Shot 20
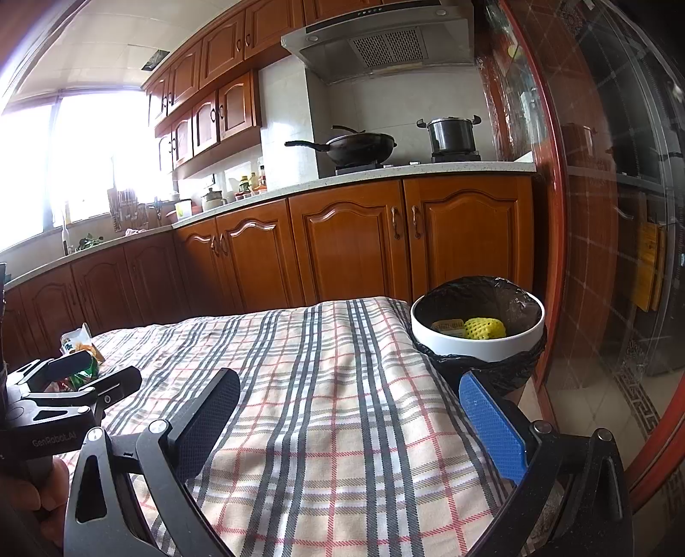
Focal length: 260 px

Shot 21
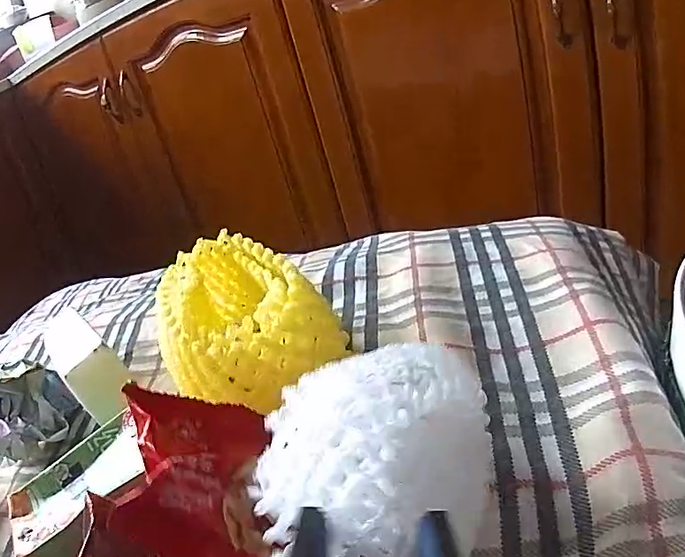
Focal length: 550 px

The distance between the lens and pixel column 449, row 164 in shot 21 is 80.9 cm.
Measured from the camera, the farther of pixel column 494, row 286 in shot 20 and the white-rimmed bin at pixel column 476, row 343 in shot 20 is pixel column 494, row 286 in shot 20.
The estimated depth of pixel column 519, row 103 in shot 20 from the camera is 72.9 cm.
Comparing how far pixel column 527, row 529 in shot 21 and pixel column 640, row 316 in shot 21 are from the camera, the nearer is pixel column 527, row 529 in shot 21.
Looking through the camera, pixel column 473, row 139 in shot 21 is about 76.4 cm away.
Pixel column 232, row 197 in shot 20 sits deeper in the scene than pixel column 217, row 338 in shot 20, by 125.5 cm.
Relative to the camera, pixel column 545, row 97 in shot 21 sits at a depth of 67.6 cm.
